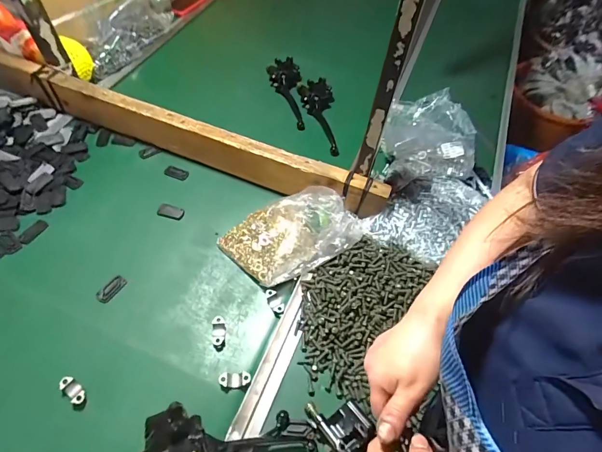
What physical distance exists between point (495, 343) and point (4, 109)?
3.182 ft

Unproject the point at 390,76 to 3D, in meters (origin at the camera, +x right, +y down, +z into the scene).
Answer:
(0.120, -0.200, 0.488)

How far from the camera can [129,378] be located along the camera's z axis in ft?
1.77

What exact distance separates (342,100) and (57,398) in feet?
3.39

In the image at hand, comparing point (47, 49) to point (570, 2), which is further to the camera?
point (570, 2)

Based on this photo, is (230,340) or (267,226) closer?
(230,340)

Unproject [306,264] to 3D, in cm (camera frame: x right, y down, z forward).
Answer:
(0.9, 6.5, 61.3)

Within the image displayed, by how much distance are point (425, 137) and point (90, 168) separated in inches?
26.47

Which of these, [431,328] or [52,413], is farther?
[52,413]

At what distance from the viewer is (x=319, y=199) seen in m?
0.61

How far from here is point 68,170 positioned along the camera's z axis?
72.3cm

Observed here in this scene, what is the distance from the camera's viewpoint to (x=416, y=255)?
64.9cm

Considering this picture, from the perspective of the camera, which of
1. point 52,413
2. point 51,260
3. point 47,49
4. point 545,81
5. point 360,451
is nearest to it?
point 360,451

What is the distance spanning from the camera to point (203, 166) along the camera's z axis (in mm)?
752

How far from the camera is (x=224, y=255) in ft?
2.13

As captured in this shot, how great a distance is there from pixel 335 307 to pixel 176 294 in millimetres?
264

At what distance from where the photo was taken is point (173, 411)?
461 millimetres

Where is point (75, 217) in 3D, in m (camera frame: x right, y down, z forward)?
(-0.420, -0.017, 0.680)

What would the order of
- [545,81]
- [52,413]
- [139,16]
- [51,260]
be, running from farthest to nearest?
1. [545,81]
2. [139,16]
3. [51,260]
4. [52,413]

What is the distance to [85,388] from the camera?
52.7 cm

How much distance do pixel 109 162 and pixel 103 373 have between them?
424 mm

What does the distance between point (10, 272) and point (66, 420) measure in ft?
0.85

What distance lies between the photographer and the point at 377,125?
21.84 inches
